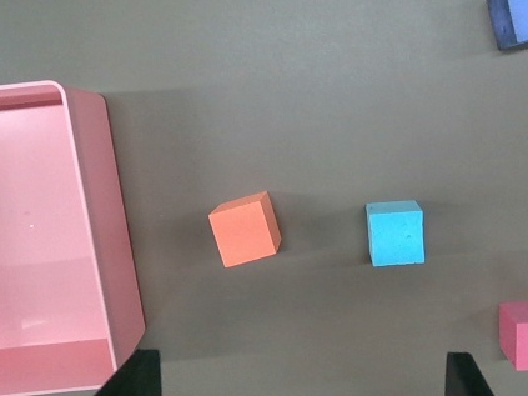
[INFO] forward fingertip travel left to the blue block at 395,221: 0.357 m.
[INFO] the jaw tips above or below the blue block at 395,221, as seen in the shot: Below.
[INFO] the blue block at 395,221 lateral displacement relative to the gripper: Right 0.073 m.
